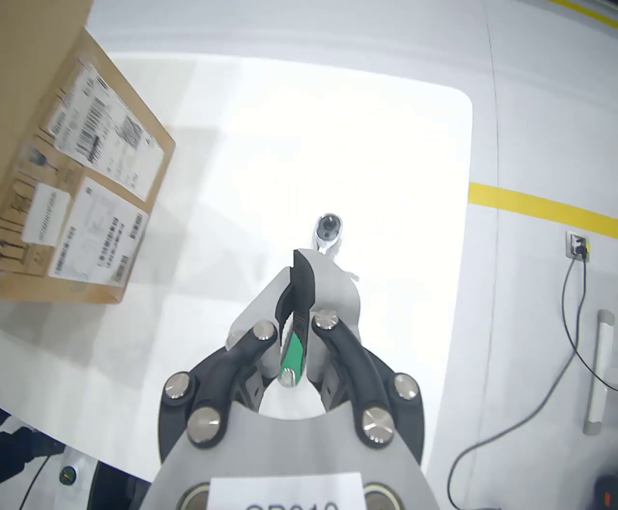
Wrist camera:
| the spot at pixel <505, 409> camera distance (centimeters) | 72.2 |
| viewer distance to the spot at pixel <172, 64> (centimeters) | 35.8 |
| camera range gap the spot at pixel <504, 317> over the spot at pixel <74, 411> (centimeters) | 52.6 |
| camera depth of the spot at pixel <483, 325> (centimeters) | 79.1 |
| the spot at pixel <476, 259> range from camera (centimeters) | 84.9 |
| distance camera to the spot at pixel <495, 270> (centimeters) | 83.5 |
